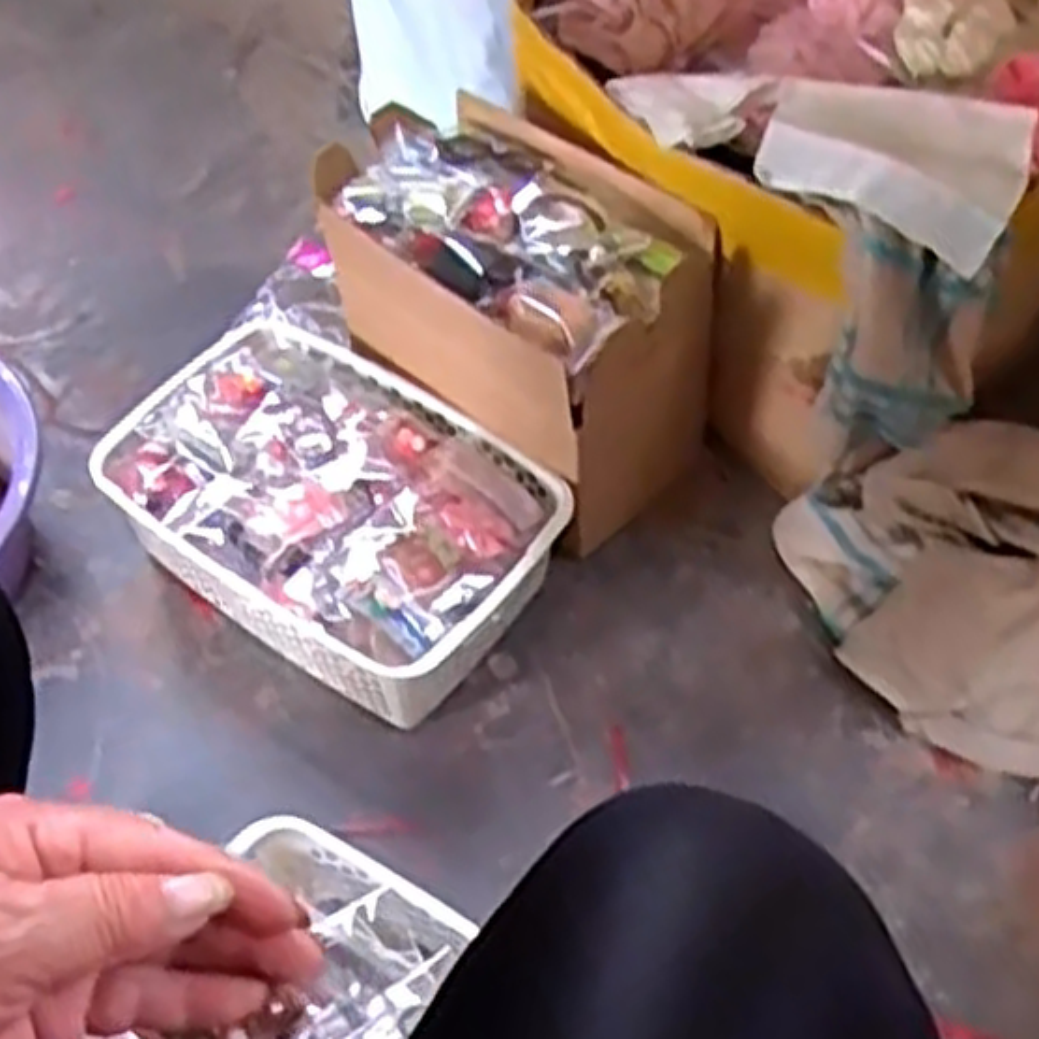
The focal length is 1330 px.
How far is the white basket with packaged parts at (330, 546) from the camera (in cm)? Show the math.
Endpoints: (152, 392), (509, 629)
Physical size ≈ 29.8 cm
Apparent size = √((509 − 152)² + (629 − 392)²) = 429 px
Distance = focal length × physical size ÷ apparent size = 1330 × 29.8 ÷ 429 = 92.4 cm
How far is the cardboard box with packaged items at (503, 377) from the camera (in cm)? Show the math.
Endpoints: (328, 145), (669, 485)
Physical size ≈ 33.5 cm
Apparent size = √((669 − 328)² + (485 − 145)²) = 482 px
Distance = focal length × physical size ÷ apparent size = 1330 × 33.5 ÷ 482 = 92.4 cm
